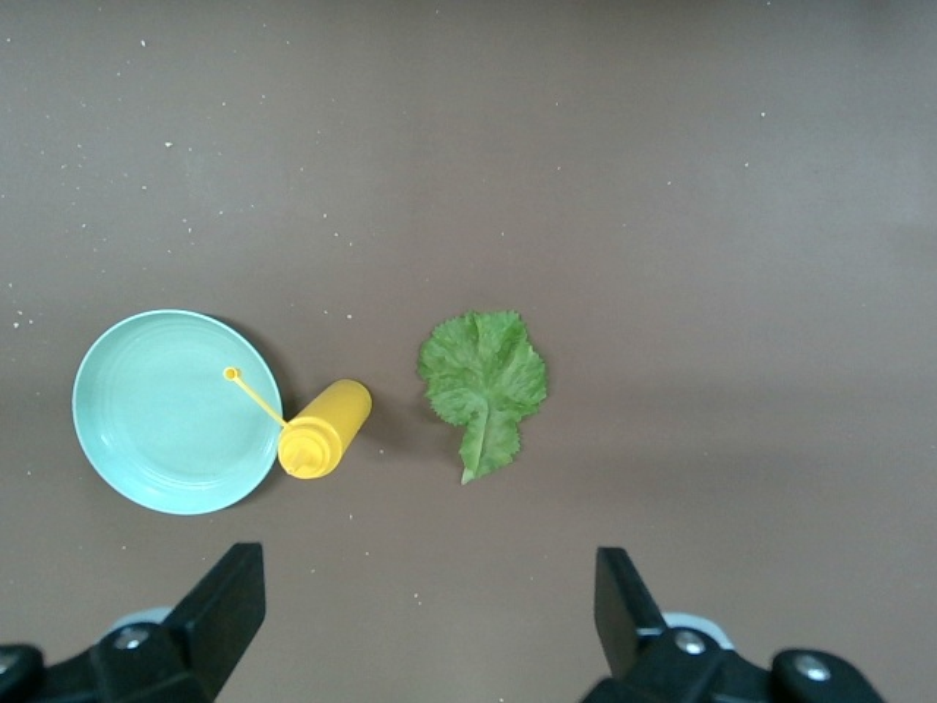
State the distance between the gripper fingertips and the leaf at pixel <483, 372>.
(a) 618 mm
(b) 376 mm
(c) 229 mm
b
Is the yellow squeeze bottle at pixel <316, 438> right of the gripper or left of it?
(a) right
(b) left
b
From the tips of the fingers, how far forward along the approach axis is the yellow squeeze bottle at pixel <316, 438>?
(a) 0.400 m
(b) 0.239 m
b
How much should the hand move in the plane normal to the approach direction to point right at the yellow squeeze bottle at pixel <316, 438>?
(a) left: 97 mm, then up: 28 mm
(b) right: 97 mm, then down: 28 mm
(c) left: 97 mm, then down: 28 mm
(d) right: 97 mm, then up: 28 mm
c
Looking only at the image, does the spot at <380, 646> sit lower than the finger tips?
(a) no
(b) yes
b
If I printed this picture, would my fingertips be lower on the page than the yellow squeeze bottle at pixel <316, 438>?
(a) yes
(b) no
a
